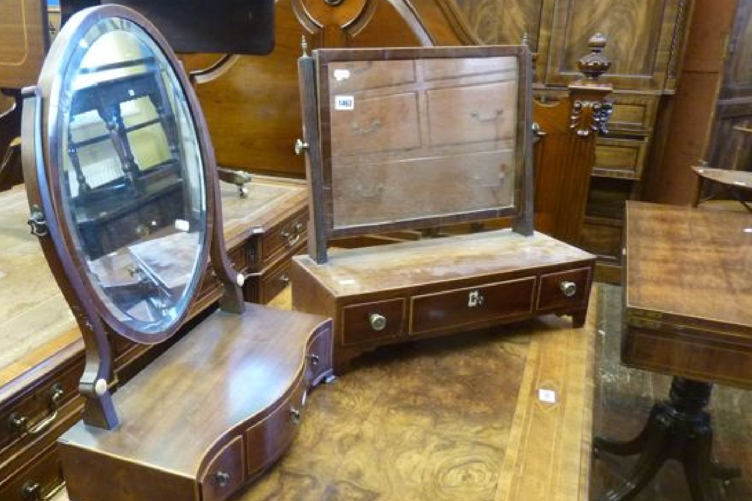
How far does the platform base with drawers at pixel <439, 287> extend at its longest? (Unit: metres) Round it. 0.5 meters
Quick check: width of the rectangular mirror glass at pixel <419, 136>? (Unit: metres) Round it. 0.3 meters
How far into the scene is the rectangular mirror glass at pixel <419, 136>, counting from the camera? (Unit: metres) Round it. 1.6 meters
Along its longest axis, how long is the bevelled mirror glass at pixel <128, 174>? (Unit: metres) Round it. 0.4 meters
